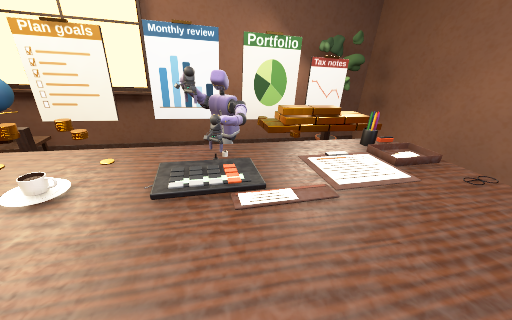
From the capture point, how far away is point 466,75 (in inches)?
104.92

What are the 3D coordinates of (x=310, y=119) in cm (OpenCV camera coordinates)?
(49.8, -37.0, 197.8)

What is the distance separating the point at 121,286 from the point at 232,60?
11.409 ft

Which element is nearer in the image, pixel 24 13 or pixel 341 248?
pixel 341 248

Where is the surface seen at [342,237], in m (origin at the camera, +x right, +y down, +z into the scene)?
(0.312, 0.280, 0.781)

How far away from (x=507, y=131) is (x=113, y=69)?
192.35 inches

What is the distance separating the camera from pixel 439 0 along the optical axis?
9.520 ft

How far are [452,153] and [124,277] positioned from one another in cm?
375.0

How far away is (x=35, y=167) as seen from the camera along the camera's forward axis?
1.134m

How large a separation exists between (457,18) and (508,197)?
2.830 meters

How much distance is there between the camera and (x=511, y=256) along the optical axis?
0.741m

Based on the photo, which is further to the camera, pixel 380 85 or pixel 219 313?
pixel 380 85

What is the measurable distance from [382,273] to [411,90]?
143.99 inches

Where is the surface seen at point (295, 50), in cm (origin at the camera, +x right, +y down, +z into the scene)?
(42.6, -118.1, 233.3)

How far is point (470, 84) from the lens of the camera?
103.62 inches

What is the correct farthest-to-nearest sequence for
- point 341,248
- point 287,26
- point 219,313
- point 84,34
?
point 287,26 → point 84,34 → point 341,248 → point 219,313

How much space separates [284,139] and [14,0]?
407.6 centimetres

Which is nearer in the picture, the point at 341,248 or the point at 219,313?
the point at 219,313

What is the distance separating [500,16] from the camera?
234.4 cm

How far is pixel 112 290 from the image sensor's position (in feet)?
1.836

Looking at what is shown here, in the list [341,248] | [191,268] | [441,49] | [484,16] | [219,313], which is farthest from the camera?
[441,49]

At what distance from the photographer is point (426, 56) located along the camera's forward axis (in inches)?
122.21

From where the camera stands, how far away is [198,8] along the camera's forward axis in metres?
3.077
